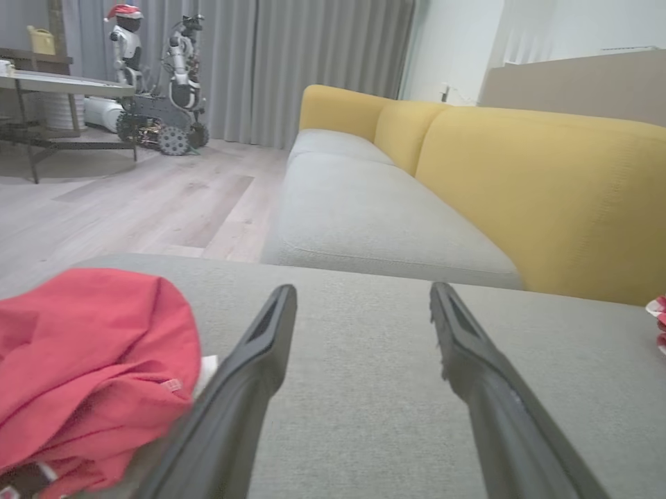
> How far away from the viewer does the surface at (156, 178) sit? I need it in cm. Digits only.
200.9
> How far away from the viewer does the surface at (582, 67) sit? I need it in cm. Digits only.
105.6
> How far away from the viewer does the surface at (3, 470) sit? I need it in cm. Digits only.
15.7
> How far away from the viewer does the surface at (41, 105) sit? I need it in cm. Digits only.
264.5
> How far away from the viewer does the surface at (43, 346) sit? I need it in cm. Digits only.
19.8
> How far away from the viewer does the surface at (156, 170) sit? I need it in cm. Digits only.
213.9
